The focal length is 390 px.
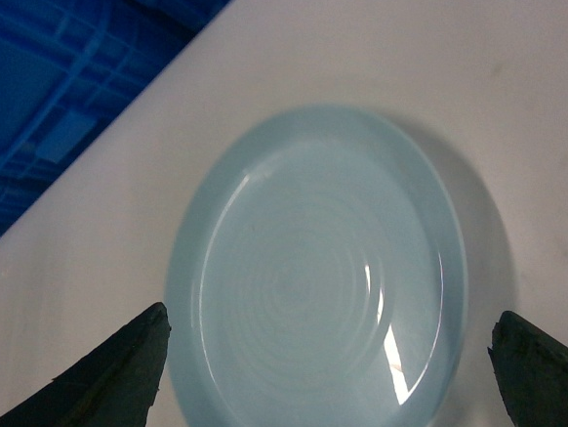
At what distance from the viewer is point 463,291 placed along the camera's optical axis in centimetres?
15.0

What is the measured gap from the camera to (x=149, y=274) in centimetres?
30.7

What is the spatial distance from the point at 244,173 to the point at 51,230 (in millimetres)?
350

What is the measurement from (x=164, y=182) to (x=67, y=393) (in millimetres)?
274

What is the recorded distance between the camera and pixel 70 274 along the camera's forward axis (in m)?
0.42

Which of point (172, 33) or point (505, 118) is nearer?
point (505, 118)

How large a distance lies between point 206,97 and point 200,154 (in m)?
0.05

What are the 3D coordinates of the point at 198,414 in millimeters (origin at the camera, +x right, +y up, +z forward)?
(-49, -116, 221)

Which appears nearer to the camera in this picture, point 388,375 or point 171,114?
point 388,375

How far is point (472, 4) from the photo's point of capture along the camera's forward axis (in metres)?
0.18

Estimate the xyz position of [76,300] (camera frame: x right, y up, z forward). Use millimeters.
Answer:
(-209, -88, 392)

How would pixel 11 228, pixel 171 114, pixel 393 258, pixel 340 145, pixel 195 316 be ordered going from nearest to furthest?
pixel 393 258, pixel 340 145, pixel 195 316, pixel 171 114, pixel 11 228

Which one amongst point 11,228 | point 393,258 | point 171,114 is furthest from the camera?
point 11,228

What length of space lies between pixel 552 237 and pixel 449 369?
62 millimetres

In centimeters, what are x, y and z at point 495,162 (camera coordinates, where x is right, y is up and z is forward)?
(8.6, 2.1, 15.8)

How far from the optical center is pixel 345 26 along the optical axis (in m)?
0.23

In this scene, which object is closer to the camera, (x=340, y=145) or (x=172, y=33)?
(x=340, y=145)

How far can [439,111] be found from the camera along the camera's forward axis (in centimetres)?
17.9

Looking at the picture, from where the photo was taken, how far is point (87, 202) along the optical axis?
0.43m

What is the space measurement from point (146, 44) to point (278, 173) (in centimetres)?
23.7

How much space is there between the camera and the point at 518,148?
15.4 centimetres

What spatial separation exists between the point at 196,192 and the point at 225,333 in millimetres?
91

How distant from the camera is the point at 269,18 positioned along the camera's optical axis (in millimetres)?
285
